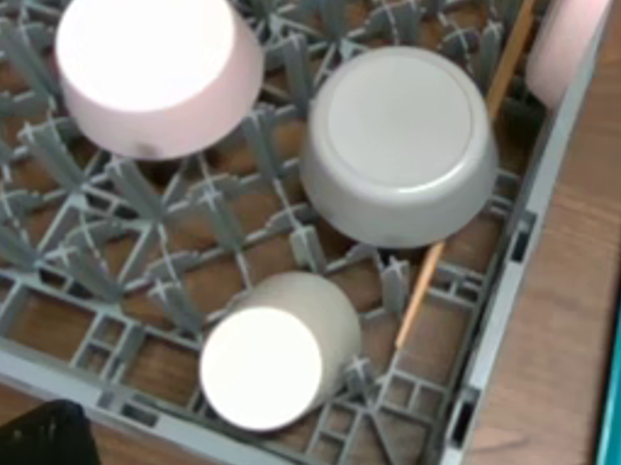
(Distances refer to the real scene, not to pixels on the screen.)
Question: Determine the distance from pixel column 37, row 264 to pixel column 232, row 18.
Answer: ~18.5cm

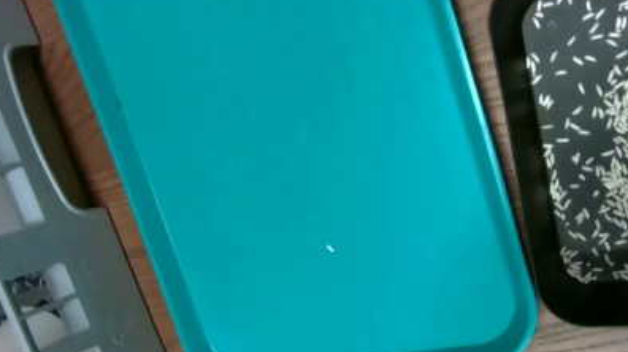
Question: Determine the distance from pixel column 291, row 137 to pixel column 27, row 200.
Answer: ~23.4cm

